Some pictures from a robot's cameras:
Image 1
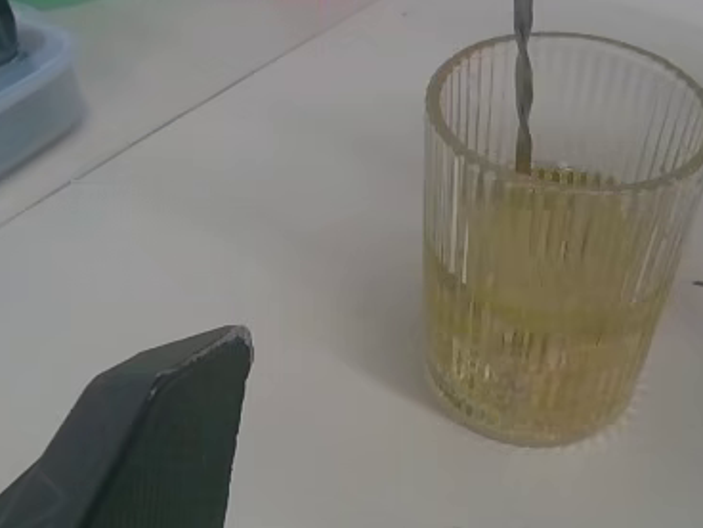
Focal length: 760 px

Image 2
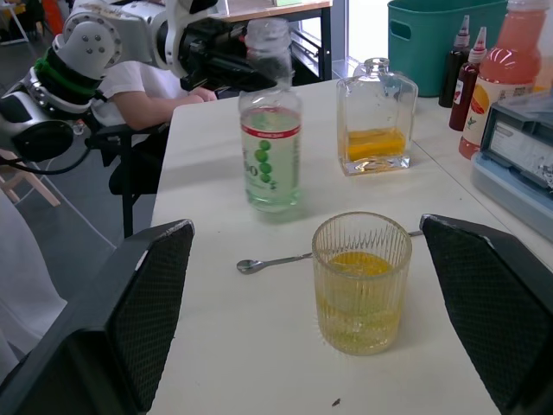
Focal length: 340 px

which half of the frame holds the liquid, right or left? Right
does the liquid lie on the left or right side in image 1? Right
